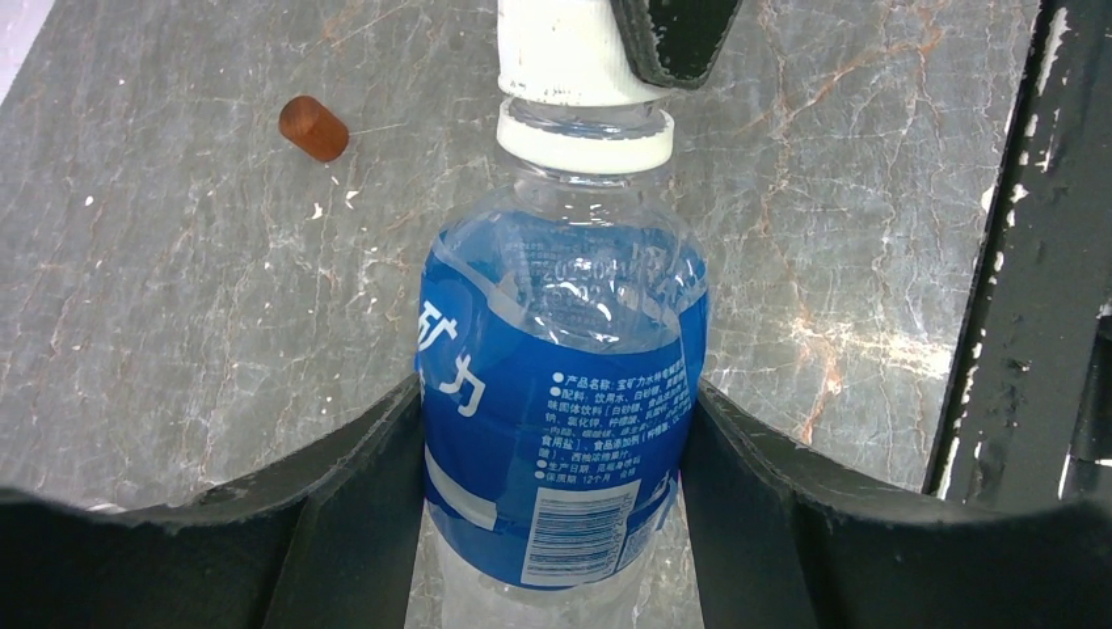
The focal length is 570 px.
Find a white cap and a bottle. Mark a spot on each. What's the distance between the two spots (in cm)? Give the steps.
White cap: pixel (595, 156), depth ≈ 8.9 cm
Bottle: pixel (565, 300), depth ≈ 9.6 cm
Difference across the image ≈ 2.3 cm
Depth difference = 9.6 - 8.9 = 0.7 cm
Total distance = √(difference across the image² + depth difference²) = √(2.3² + 0.7²) = 2.4 cm
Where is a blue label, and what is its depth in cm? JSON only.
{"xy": [557, 419], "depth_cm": 9.9}
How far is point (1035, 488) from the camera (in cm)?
22.2
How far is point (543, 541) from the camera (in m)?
0.117
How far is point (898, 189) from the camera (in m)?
0.262
